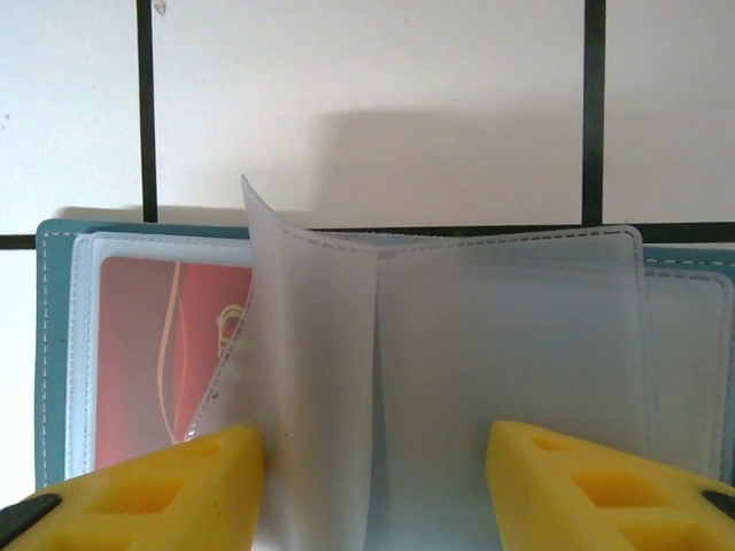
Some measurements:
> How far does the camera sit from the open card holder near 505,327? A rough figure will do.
0.09m.
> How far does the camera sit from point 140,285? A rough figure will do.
0.10m.
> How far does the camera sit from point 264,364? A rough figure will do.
0.09m.
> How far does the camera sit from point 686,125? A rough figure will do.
0.09m.
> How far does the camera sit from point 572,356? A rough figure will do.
0.09m.
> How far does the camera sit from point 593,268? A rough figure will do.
0.09m.
